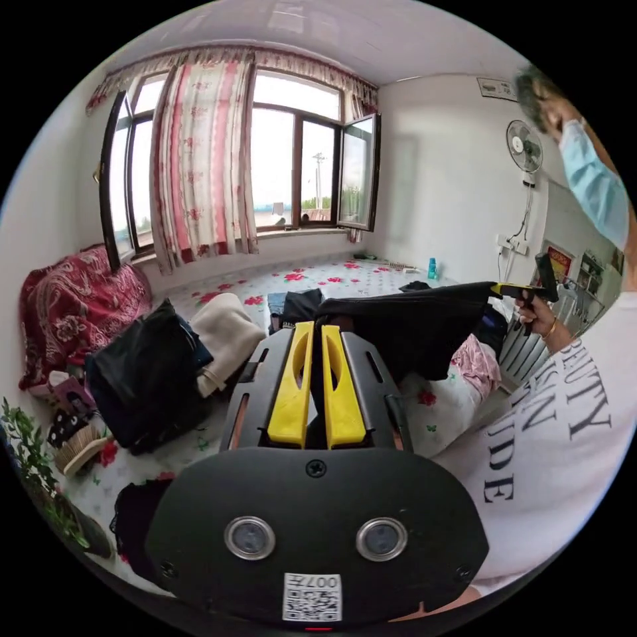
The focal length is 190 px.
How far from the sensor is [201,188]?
3.579 feet

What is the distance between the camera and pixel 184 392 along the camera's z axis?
1.364 feet

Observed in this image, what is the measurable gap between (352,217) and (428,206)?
0.947 m

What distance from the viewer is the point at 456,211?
1.339 meters

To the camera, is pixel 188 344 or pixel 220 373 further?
pixel 220 373

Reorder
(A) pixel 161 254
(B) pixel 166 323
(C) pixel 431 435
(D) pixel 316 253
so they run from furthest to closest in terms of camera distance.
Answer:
(D) pixel 316 253 > (A) pixel 161 254 > (C) pixel 431 435 > (B) pixel 166 323

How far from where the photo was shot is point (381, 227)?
81.30 inches

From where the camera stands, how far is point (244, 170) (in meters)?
1.159

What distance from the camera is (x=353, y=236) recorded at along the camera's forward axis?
2106mm

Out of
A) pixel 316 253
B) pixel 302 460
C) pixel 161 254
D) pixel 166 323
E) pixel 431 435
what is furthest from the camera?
pixel 316 253

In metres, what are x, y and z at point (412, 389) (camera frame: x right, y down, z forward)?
(0.346, 0.248, 0.639)

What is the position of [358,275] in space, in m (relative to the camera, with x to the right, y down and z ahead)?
(0.345, -0.454, 1.697)

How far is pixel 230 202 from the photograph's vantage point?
1.266 m

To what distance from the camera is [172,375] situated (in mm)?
358

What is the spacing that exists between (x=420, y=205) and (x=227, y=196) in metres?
1.886

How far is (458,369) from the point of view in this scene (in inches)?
27.68

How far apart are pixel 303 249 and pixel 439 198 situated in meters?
1.548

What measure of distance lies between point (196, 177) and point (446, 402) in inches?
84.07

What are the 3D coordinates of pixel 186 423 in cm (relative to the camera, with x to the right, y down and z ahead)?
(-42.2, 30.8, 43.8)

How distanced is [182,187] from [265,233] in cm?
89.5

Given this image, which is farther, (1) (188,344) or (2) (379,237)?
(2) (379,237)

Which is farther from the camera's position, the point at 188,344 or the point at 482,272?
the point at 482,272

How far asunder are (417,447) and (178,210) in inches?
81.21
